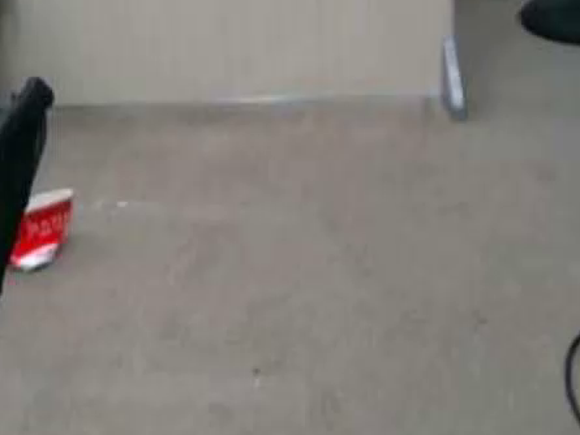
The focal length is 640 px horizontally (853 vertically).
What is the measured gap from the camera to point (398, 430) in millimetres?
762

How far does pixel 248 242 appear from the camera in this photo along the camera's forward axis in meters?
1.096

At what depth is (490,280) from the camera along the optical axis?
0.965m

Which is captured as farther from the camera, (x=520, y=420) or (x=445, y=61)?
(x=445, y=61)

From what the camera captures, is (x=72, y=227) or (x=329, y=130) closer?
(x=72, y=227)

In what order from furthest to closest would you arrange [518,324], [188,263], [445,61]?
[445,61]
[188,263]
[518,324]

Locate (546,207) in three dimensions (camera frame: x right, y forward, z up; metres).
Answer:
(0.440, 1.107, 0.014)

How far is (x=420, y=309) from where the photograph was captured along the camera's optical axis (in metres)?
0.925

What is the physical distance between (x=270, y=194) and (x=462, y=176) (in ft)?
1.193

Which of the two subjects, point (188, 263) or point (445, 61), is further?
point (445, 61)

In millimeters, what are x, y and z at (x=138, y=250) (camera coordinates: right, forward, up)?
(-264, 1108, -43)

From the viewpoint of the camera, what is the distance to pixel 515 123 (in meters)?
1.373

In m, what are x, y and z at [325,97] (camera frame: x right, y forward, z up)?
(0.084, 1.548, 0.222)

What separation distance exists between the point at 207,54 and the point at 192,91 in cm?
8.8

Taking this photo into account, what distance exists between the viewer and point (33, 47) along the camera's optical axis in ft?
5.228

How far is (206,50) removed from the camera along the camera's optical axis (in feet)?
5.058

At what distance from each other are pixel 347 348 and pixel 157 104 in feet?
2.971

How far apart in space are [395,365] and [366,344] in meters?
0.051

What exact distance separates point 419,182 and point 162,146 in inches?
22.55

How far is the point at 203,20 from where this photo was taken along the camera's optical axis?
151.6cm

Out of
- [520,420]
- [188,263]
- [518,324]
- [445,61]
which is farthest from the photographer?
[445,61]

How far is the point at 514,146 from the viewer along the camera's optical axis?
128.9cm

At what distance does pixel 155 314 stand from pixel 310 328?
23.9 centimetres
